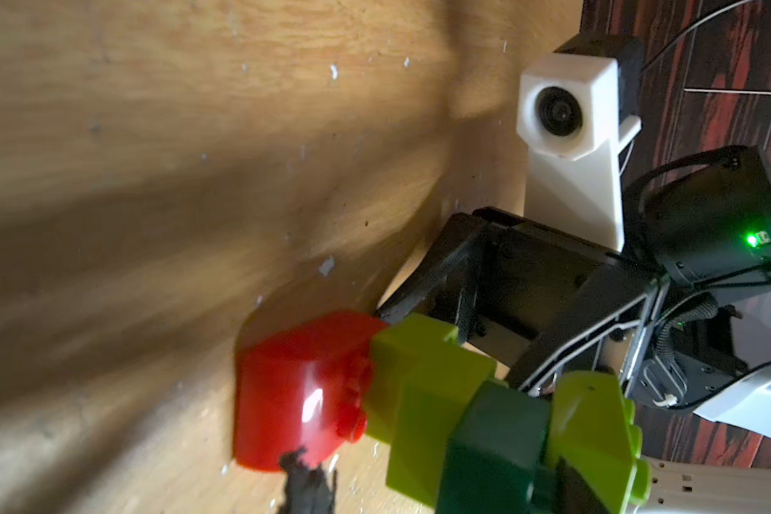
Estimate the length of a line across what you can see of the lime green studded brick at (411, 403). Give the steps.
Actual size ≈ 4.3 cm
Endpoints: (390, 453), (447, 324)
Apparent size = √((447 − 390)² + (453 − 324)²) = 141 px
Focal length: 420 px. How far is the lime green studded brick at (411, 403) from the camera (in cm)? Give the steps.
Distance from the camera = focal length × actual size ÷ apparent size = 420 × 4.3 ÷ 141 = 12.8 cm
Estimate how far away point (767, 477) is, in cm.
37.5
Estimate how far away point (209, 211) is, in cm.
9.6
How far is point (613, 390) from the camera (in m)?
0.13
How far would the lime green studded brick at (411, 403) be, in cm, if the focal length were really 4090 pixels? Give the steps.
Distance from the camera = focal length × actual size ÷ apparent size = 4090 × 4.3 ÷ 141 = 124.7 cm
